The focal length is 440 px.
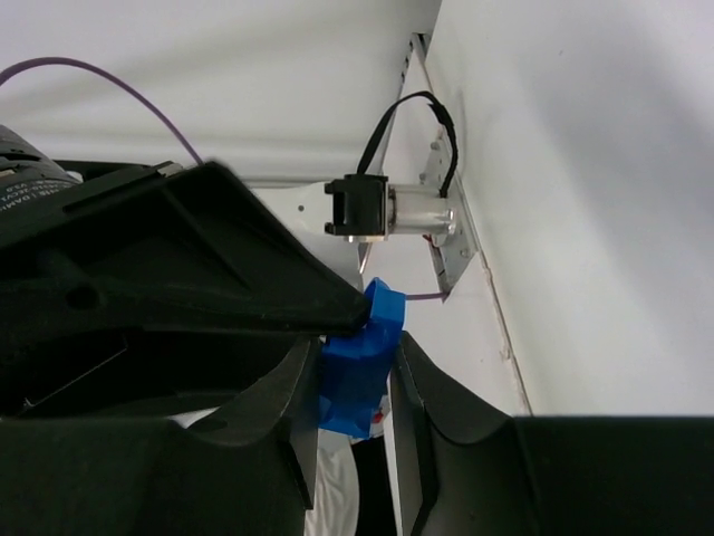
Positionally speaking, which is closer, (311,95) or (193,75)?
(193,75)

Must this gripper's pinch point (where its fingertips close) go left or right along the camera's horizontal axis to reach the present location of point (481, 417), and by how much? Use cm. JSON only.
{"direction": "right", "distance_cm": 2.2}

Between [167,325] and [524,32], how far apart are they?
16.36 inches

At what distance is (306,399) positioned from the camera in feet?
0.30

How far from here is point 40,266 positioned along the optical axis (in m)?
0.12

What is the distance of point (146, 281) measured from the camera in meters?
0.13

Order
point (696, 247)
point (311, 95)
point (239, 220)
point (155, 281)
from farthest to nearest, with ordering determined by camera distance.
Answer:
point (311, 95) → point (696, 247) → point (239, 220) → point (155, 281)

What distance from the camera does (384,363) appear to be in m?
0.13

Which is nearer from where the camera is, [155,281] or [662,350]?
[155,281]

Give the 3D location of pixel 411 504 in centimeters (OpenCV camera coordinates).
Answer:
(0.9, 4.5, 8.6)

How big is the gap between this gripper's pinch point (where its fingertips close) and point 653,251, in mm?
219

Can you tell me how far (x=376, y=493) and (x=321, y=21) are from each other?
1.02 m

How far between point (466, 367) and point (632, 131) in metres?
0.33

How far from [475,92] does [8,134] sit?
0.45 meters

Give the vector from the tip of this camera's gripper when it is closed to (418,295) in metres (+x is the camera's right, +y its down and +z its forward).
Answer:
(0.089, 0.014, 0.556)

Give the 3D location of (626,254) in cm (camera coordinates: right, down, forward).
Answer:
(17.4, -1.3, 28.9)

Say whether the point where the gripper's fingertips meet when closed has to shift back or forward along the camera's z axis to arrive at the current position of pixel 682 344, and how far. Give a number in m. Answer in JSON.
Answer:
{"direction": "forward", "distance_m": 0.100}

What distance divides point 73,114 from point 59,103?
0.088 ft

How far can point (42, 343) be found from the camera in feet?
0.47

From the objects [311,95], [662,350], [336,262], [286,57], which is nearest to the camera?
[662,350]

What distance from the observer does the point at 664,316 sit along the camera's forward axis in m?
0.26

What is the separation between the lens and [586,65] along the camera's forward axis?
12.72 inches

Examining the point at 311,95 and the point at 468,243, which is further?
the point at 311,95

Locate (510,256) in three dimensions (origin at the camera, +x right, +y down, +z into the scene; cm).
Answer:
(14.5, -1.7, 43.7)

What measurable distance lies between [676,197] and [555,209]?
0.12 meters

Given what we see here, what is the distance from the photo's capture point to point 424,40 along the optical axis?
0.72m

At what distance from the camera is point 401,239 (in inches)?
31.63
